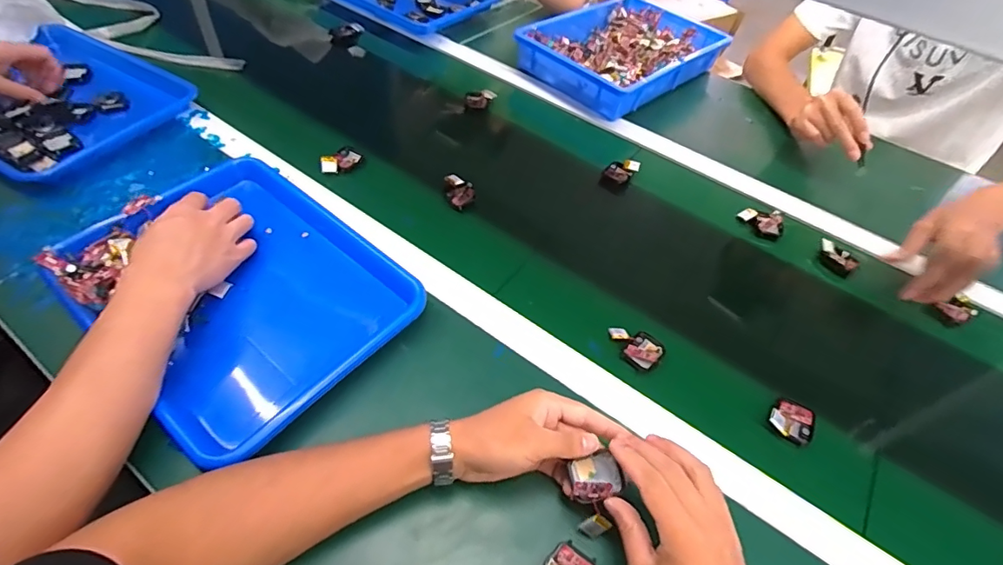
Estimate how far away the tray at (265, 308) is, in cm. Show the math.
Edge pixels: (167, 435), (383, 252)
Real size ≈ 29.3 cm
Apparent size = √((383 − 167)² + (435 − 252)²) = 283 px
Focal length ≈ 490 px
Depth = focal length × real size / apparent size = 490 × 29.3 / 283 = 50.7 cm
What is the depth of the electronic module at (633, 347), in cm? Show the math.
Edge pixels: (609, 327), (658, 363)
Real size ≈ 6.6 cm
Apparent size = √((658 − 609)² + (363 − 327)²) = 61 px
Depth = focal length × real size / apparent size = 490 × 6.6 / 61 = 53.0 cm
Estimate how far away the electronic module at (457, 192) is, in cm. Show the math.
Edge pixels: (457, 174), (457, 210)
Real size ≈ 4.8 cm
Apparent size = 210 − 174 = 36 px
Depth = focal length × real size / apparent size = 490 × 4.8 / 36 = 65.3 cm
